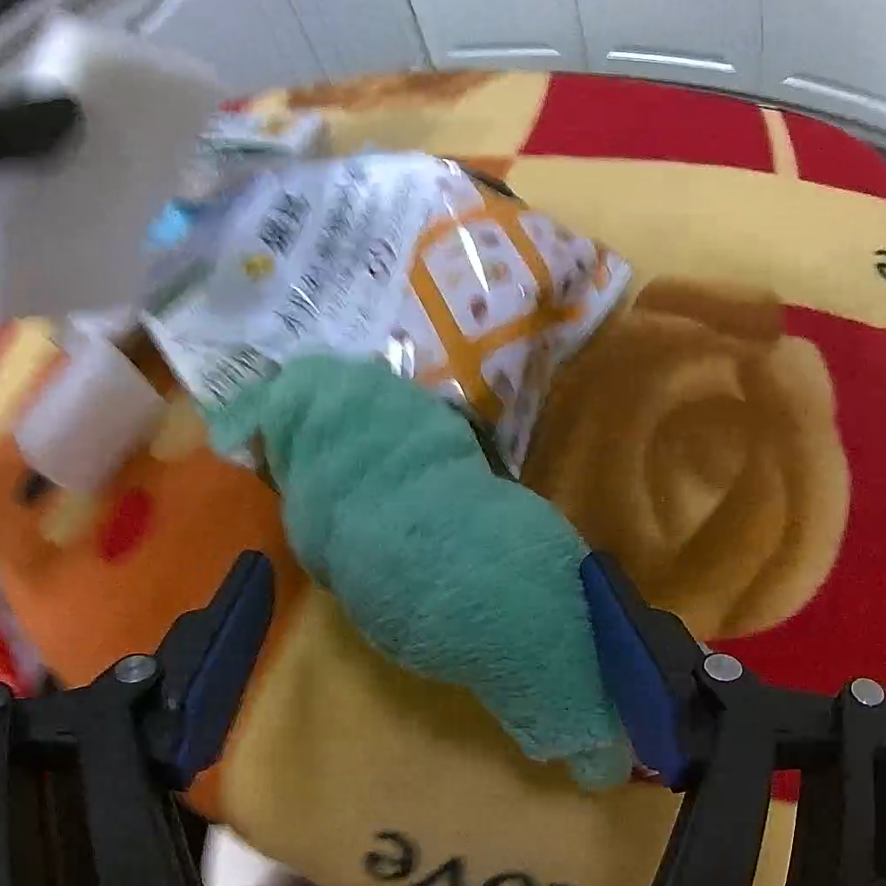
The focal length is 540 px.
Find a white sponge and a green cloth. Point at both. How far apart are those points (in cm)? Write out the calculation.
White sponge: at (65, 221), depth ≈ 10.7 cm
Green cloth: at (456, 569), depth ≈ 10.6 cm
Gap in the image plane ≈ 12.5 cm
Depth gap = 10.7 - 10.6 = 0.1 cm
Total distance = √(gap in the image plane² + depth gap²) = √(12.5² + 0.1²) = 12.5 cm
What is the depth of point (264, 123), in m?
0.246
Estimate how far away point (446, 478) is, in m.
0.119
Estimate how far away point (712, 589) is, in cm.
11.9
